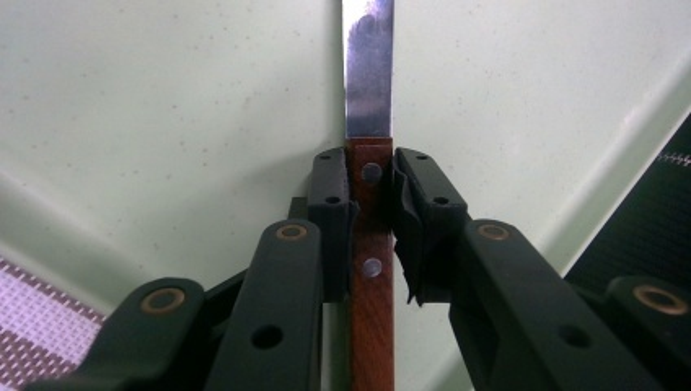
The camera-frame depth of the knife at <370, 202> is 10 centimeters.
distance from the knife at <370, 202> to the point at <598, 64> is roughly 12 centimeters
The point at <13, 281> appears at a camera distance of 8 centimeters.
